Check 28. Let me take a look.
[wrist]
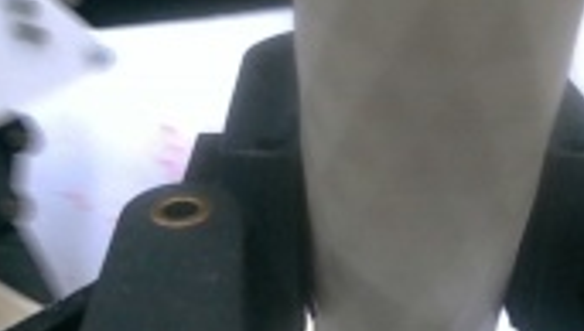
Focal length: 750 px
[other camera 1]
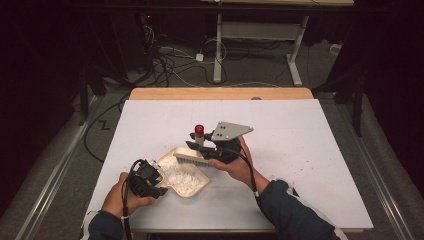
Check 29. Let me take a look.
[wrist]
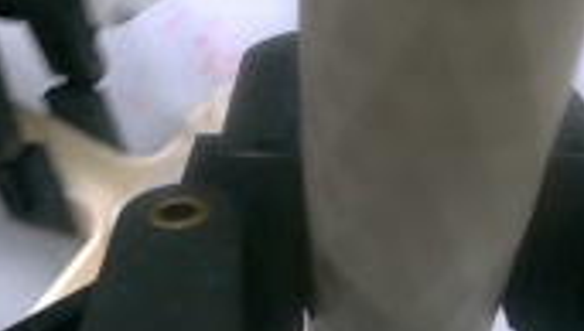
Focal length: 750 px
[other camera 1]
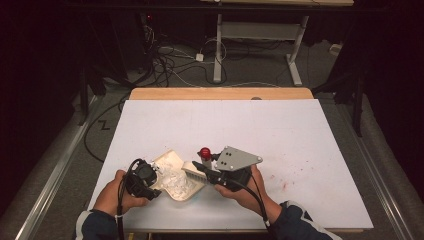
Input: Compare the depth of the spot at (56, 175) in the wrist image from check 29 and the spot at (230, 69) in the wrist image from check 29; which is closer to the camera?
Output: the spot at (56, 175) in the wrist image from check 29
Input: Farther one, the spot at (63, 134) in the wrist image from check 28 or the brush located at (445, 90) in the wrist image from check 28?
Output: the spot at (63, 134) in the wrist image from check 28
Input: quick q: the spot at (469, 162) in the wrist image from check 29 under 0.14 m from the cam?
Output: yes
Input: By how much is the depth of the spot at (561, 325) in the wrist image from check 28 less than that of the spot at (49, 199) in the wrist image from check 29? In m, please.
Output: 0.170 m
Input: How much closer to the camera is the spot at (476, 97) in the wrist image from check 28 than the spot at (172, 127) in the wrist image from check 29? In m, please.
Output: 0.270 m
